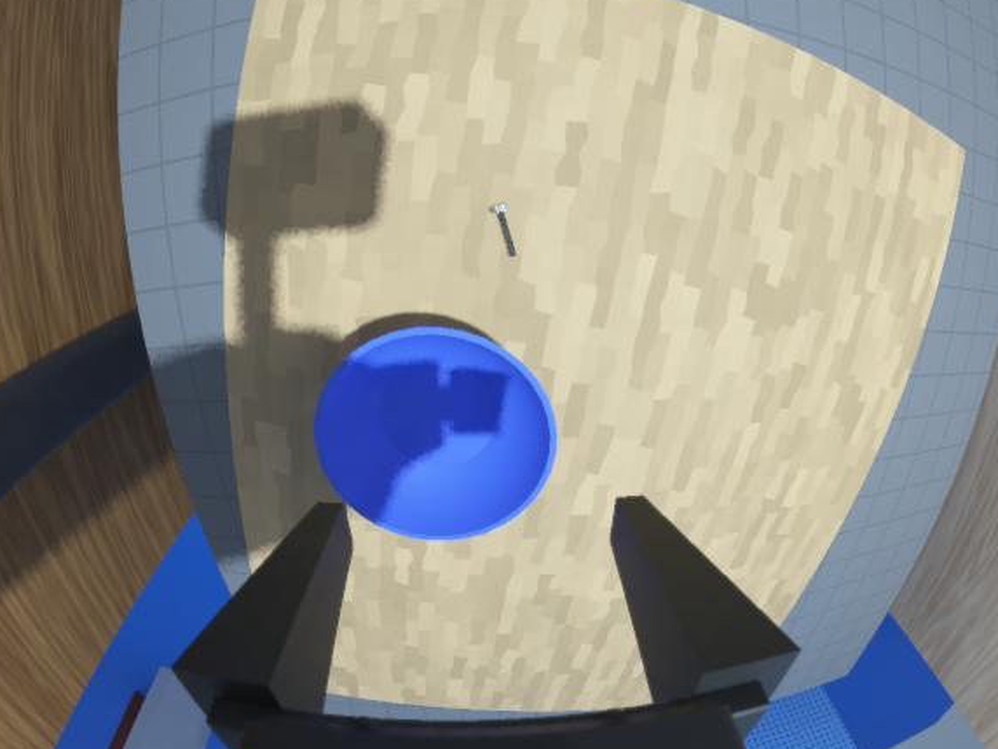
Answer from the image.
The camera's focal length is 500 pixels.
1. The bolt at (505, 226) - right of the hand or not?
Yes
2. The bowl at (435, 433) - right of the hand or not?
No
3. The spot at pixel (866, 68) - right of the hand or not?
Yes
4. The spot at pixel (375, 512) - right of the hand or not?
No
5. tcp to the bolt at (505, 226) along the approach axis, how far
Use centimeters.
Approximately 11.9 cm
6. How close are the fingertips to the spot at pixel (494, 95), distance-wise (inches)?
Approximately 6.7 in
